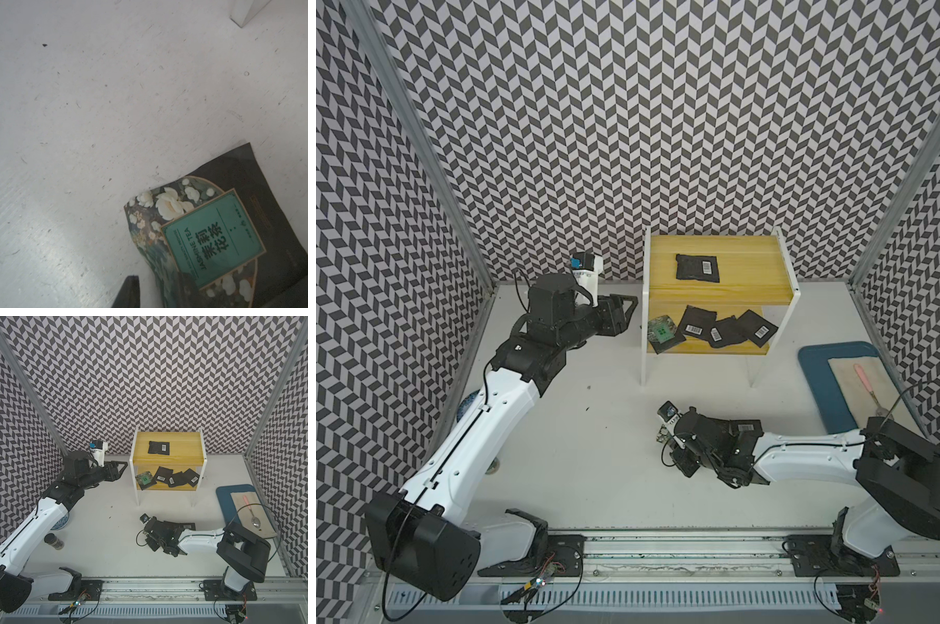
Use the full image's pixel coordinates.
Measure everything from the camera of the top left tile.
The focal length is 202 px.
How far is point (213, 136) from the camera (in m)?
0.133
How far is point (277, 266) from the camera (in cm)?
11.4
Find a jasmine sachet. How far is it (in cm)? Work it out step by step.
Pixel: (214, 236)
Endpoints: (154, 275), (283, 214)
Span in pixels = √((283 - 154)² + (275 - 214)²) = 143 px
Real span ≈ 8.4 cm
Distance from the camera = focal length · real span / span in pixels = 202 · 8.4 / 143 = 11.9 cm
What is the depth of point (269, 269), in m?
0.114
